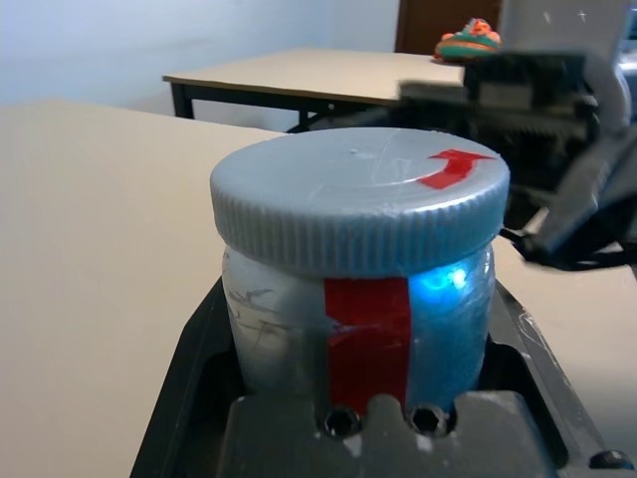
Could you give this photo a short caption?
A ridged-lidded container with red markings sits close to the camera, with pale tables behind it.
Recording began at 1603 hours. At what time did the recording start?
The recording started at 1603 hours.
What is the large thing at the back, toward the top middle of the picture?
It's a table with a pale top and dark legs.
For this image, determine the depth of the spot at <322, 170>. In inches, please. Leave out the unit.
3.0
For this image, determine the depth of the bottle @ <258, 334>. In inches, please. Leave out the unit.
2.9
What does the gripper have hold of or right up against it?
a lidded jar
